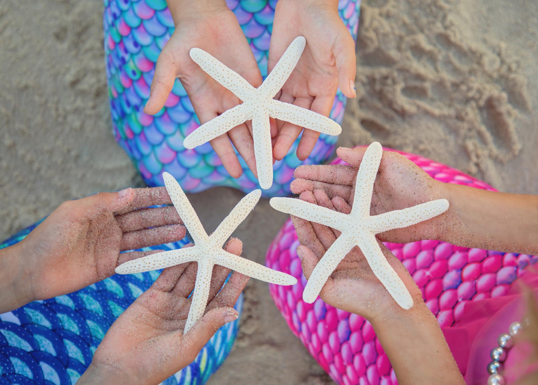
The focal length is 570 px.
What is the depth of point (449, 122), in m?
0.690
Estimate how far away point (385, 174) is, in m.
0.505
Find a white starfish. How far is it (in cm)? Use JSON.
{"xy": [206, 250], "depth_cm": 49.2}
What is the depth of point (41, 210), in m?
0.660
